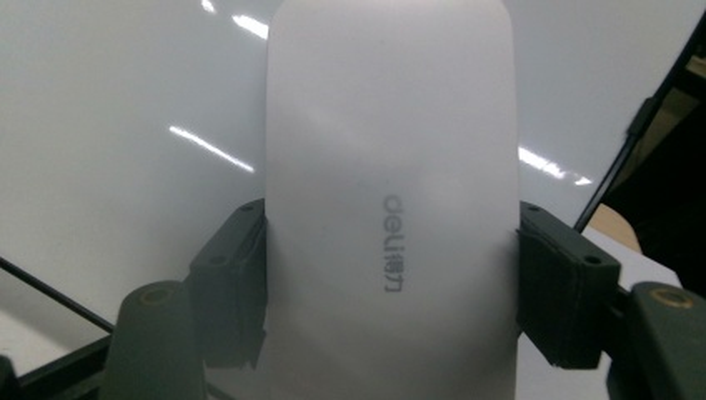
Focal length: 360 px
distance from camera to the white eraser at (x=390, y=192): 3.2 inches
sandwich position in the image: Sandwich not visible
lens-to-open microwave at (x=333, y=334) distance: Open microwave not visible
